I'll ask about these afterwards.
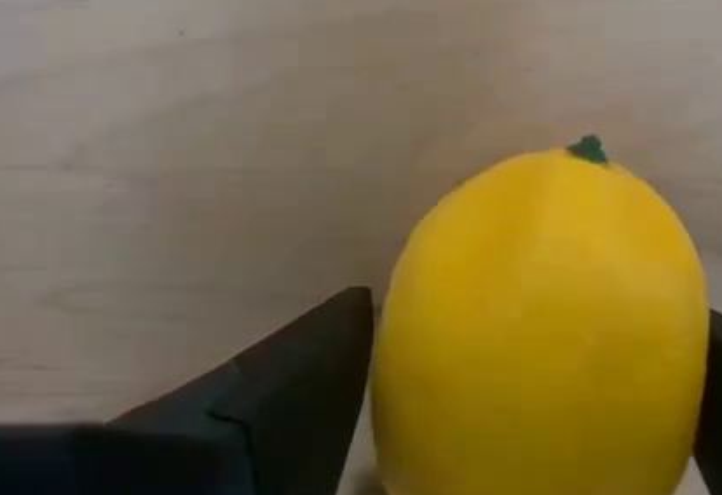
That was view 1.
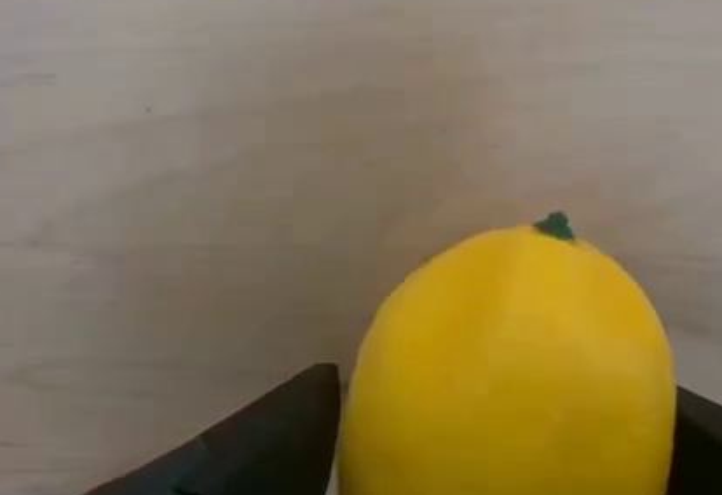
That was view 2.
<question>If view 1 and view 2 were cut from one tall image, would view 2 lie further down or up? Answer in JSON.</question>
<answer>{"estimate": "up"}</answer>
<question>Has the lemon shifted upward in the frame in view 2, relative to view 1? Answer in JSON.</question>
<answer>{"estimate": "no"}</answer>
